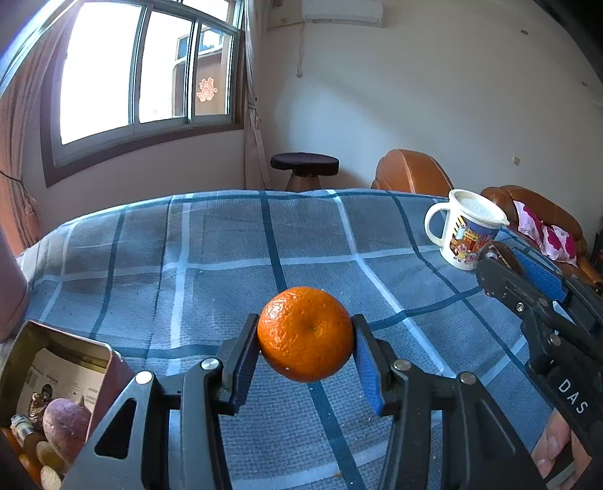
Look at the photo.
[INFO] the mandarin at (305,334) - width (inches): 1.8
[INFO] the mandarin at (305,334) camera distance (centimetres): 9.4
